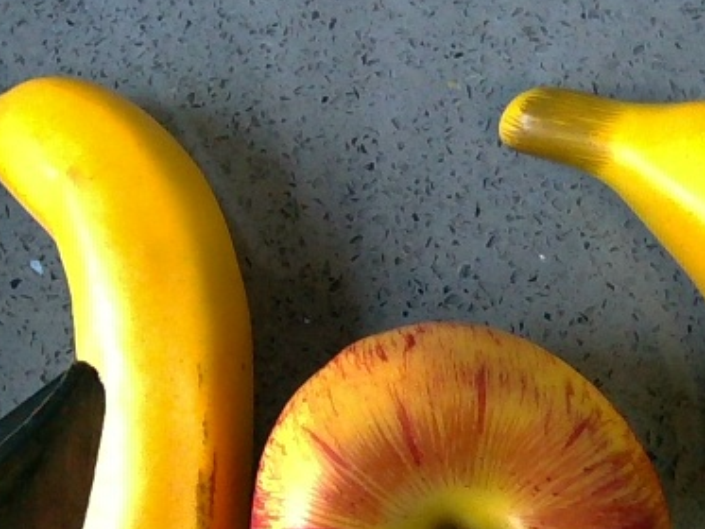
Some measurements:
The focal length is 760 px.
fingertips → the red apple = 2.9 cm.
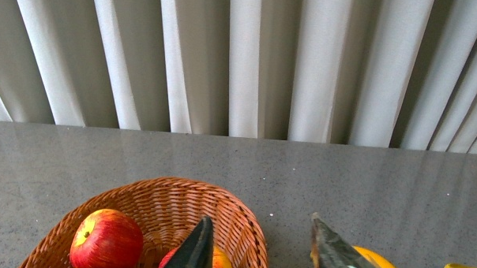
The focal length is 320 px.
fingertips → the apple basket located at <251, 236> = 24.3 cm.
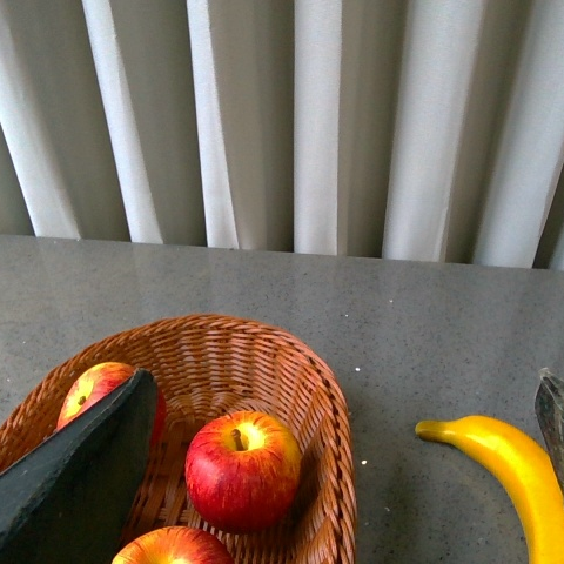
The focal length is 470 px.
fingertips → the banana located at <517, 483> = 29.9 cm.
